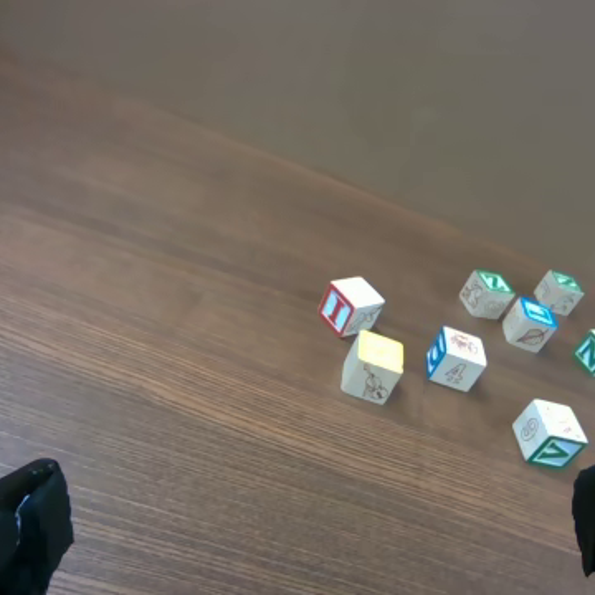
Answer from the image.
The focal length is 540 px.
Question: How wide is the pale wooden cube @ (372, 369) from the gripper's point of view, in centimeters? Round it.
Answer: About 3 cm

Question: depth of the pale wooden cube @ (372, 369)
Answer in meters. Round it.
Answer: About 0.32 m

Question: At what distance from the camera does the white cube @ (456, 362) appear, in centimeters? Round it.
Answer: About 37 cm

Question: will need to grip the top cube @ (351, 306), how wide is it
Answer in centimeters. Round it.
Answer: About 4 cm

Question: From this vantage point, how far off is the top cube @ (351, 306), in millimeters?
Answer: About 367 mm

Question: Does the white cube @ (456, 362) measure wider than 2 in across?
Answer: No

